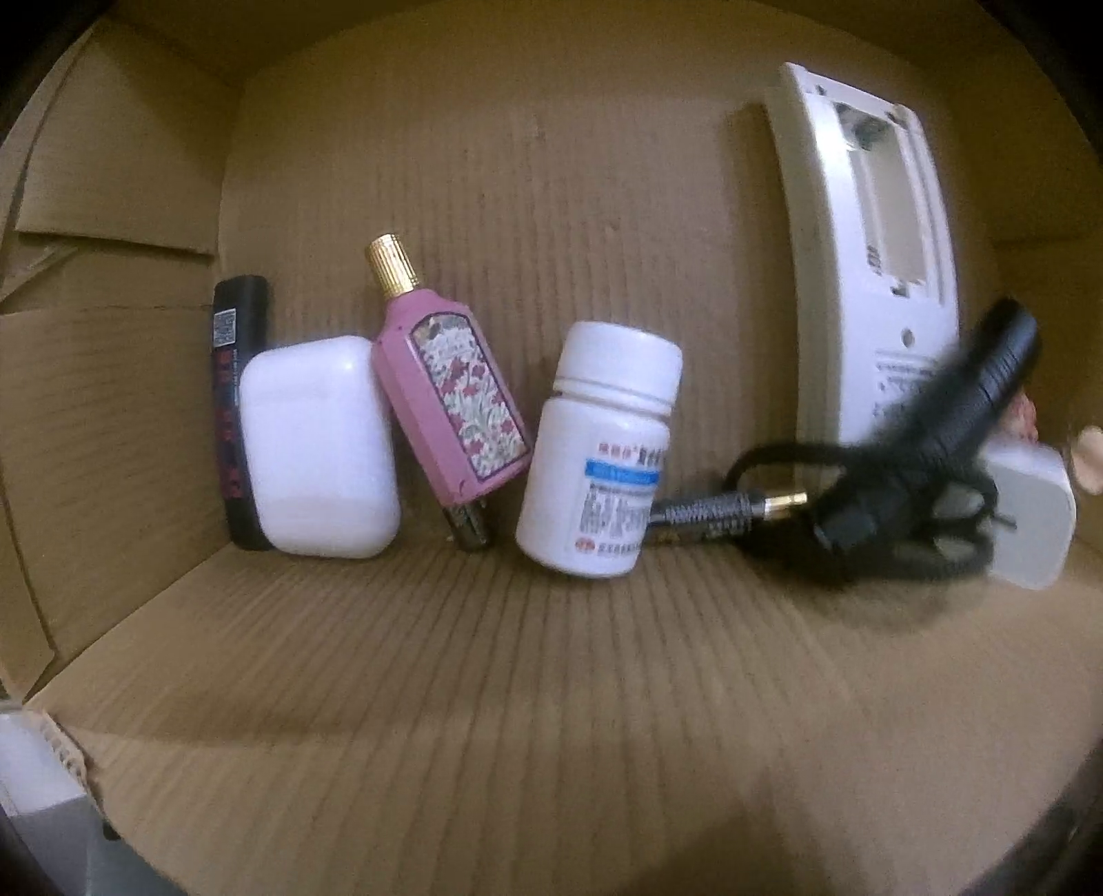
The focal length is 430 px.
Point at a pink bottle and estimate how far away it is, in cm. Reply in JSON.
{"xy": [438, 374], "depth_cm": 7.6}
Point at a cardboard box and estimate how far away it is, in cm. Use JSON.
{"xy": [469, 113], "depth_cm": 7.2}
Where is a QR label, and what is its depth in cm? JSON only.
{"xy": [224, 334], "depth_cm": 8.4}
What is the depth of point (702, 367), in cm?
8.2
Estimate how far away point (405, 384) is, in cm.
7.4
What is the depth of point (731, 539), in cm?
8.6
